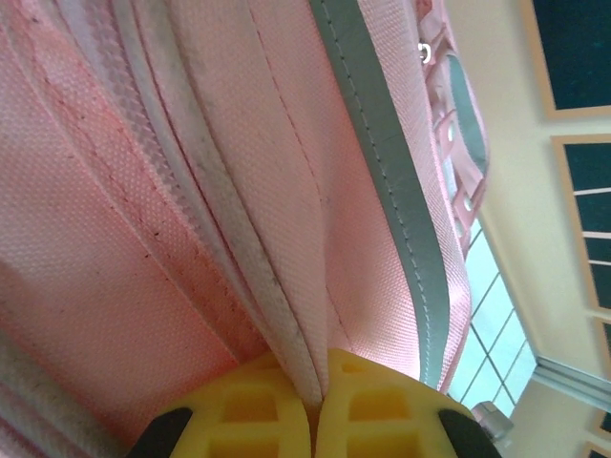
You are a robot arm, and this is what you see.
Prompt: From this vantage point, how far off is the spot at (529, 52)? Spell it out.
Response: Thirty-five centimetres

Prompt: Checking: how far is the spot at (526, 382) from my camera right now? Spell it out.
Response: Seventy-three centimetres

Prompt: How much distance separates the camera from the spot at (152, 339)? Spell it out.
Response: Seven centimetres

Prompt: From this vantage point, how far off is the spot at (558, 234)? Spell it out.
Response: Fifty centimetres

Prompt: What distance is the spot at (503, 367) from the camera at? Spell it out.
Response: Sixty-six centimetres

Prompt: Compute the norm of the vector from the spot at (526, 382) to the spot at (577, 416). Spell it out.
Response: Eleven centimetres

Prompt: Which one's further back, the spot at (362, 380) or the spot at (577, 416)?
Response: The spot at (577, 416)

